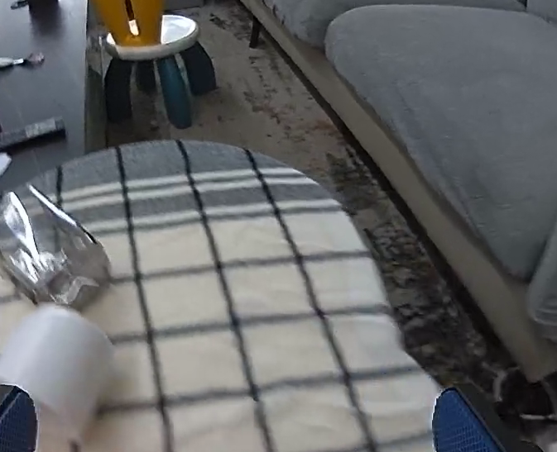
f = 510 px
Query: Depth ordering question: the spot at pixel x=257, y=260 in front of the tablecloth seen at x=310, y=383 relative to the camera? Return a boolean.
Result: false
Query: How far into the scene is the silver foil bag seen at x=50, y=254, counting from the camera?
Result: 323 millimetres
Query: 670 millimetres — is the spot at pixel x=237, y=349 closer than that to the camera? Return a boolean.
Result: true
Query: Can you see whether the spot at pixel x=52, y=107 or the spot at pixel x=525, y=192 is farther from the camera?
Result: the spot at pixel x=52, y=107
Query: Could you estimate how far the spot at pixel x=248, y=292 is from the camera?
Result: 369 millimetres
